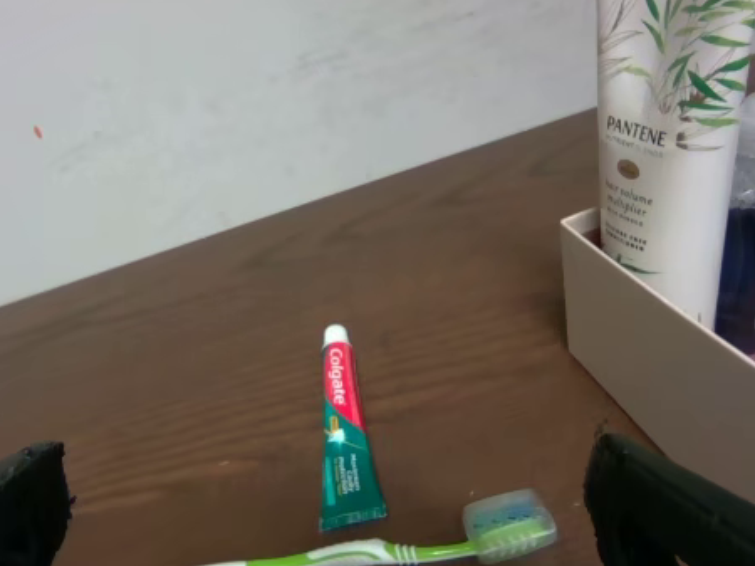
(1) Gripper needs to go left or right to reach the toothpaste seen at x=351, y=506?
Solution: right
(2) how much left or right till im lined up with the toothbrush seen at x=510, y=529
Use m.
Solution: right by 0.085 meters
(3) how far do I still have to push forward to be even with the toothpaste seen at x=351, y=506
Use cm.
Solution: 12.4 centimeters
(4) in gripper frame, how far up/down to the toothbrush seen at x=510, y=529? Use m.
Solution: down by 0.131 meters
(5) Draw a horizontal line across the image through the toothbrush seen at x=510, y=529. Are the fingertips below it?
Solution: no
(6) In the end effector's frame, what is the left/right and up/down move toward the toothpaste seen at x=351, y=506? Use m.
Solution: right by 0.018 meters; down by 0.154 meters
